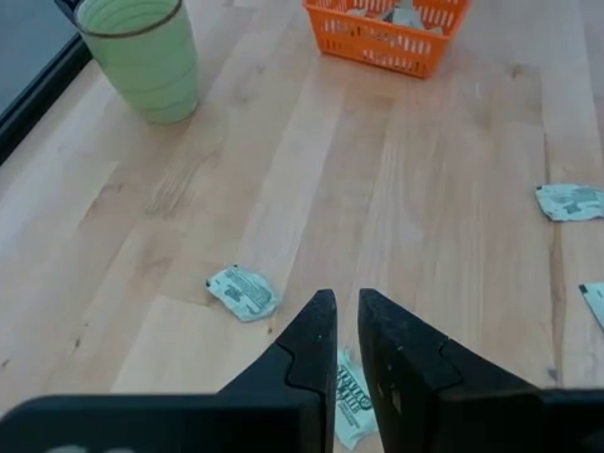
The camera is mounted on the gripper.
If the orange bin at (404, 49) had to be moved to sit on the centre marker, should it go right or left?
left
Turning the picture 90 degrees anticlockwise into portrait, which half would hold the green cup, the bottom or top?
bottom
